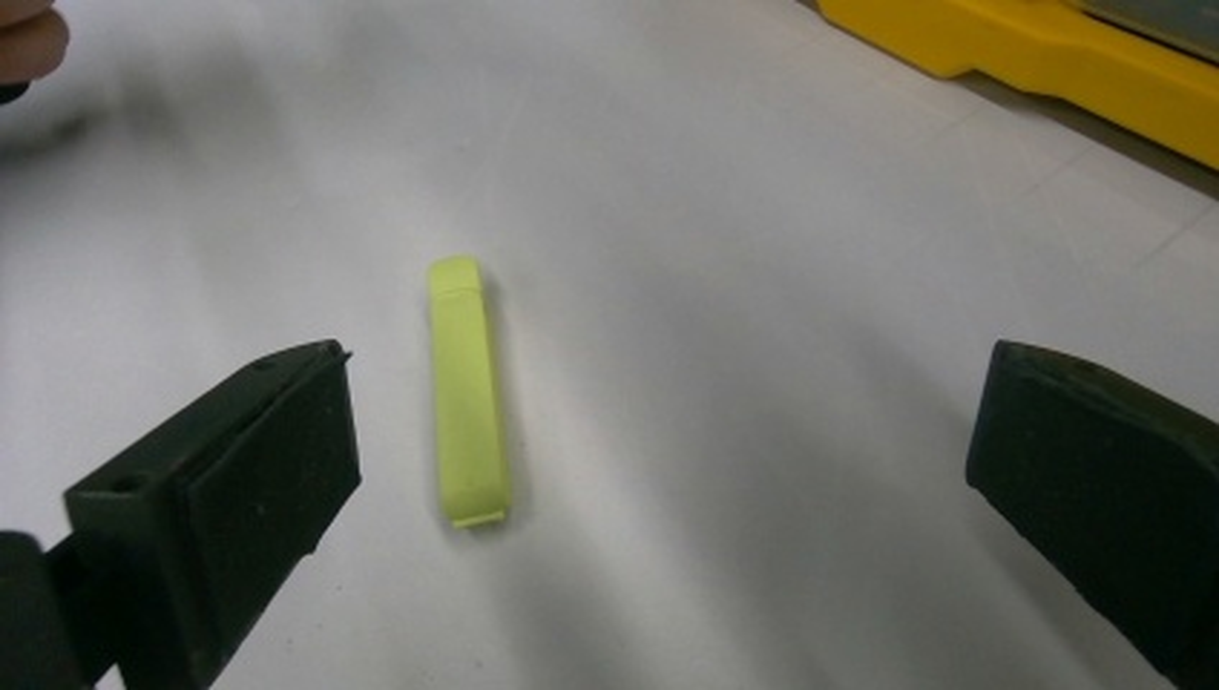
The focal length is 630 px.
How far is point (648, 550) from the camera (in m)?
0.125
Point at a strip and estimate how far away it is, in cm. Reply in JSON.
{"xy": [470, 412], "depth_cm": 13.6}
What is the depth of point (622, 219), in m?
0.175
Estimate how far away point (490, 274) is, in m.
0.169
